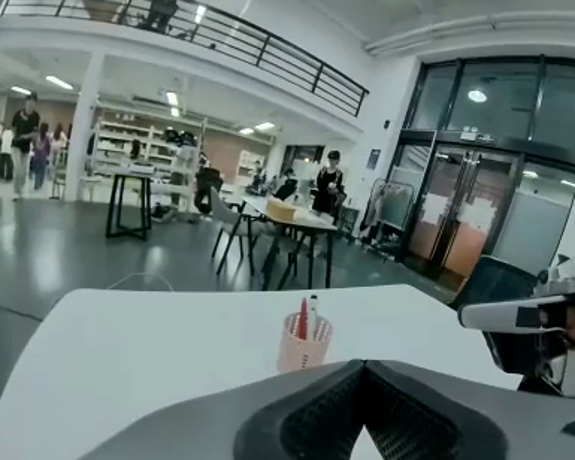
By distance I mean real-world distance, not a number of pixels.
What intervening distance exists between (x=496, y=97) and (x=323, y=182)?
11.788 ft

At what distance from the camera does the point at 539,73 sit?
1.85 m

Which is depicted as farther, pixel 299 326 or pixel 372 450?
pixel 299 326

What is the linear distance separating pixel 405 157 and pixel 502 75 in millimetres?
2600

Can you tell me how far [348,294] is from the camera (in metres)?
0.72

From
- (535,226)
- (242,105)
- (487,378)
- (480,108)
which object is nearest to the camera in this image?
(487,378)

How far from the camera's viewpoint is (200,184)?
450.0cm

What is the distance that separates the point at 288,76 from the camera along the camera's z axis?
14.360 ft

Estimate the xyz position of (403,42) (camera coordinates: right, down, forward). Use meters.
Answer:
(2.193, -4.247, 3.803)

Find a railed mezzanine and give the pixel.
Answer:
[227, 26]

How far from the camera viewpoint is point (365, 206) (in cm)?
474.9

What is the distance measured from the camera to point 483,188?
108.38 inches

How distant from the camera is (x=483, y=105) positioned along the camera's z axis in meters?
2.86

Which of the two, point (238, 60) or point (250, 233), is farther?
point (238, 60)

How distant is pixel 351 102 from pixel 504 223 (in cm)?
435.8

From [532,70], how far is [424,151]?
2.62m

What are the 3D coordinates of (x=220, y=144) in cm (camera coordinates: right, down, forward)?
(-188.0, -230.2, 624.8)

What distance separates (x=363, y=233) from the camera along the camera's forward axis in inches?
186.01
